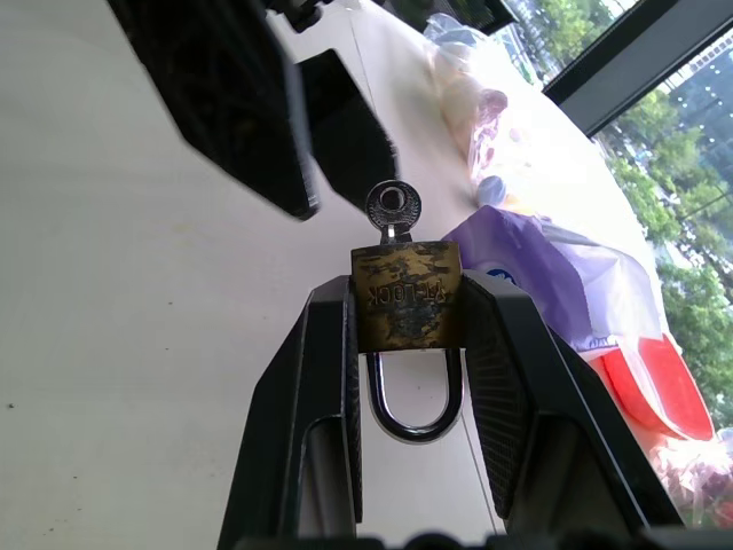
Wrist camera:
The distance from the camera to the point at (375, 332) comes out to 0.091 m.
The depth of the point at (113, 523) is 0.153 m.
The distance from the camera to the point at (514, 281) comes out to 0.321 m.
The point at (312, 407) is at a depth of 0.063 m.
The point at (482, 141) appears at a camera distance of 0.484 m.
Seen from the camera, the point at (511, 331) lies at a depth of 0.070 m.
